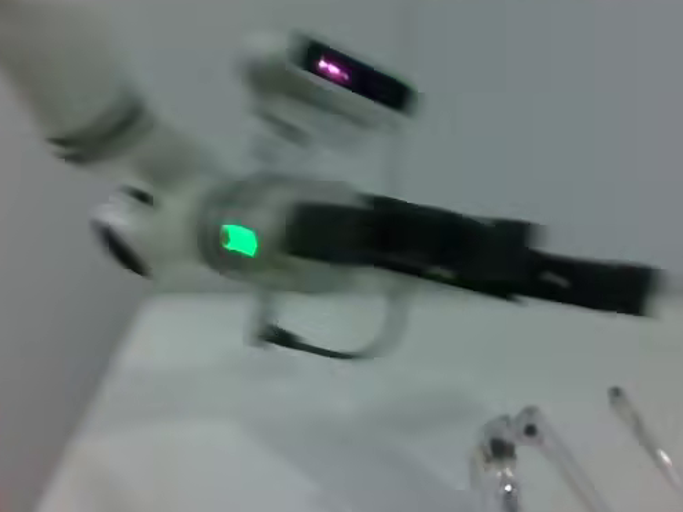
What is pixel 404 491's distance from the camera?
19.87 inches

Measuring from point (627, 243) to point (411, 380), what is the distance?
0.816 feet

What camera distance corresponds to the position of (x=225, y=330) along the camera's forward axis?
716 mm

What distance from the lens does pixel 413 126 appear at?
70.5 cm

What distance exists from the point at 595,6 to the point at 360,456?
1.339ft

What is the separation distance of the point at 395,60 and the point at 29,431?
485 millimetres

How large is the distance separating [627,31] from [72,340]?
0.55 m

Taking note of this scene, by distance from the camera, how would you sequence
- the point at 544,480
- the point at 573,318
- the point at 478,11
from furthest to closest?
the point at 573,318, the point at 478,11, the point at 544,480

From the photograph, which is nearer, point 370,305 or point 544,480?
point 544,480

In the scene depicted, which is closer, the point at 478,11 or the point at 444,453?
the point at 444,453

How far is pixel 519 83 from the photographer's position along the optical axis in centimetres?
69.8

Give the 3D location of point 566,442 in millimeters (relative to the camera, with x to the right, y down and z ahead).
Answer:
(154, 128, 579)

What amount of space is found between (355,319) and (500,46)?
268mm

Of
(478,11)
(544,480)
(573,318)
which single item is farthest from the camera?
(573,318)

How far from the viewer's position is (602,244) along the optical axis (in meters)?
0.75

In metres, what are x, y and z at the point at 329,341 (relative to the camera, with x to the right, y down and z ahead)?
(-0.011, 0.073, 0.707)

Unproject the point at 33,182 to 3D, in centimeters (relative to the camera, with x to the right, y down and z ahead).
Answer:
(-26.2, -6.2, 71.4)

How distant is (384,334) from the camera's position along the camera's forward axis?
0.73 metres

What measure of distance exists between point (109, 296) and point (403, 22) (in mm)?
350

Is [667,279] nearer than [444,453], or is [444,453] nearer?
[444,453]

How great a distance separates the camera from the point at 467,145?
714 mm

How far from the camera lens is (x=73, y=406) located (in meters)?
0.79

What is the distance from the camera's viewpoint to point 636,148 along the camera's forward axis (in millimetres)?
722
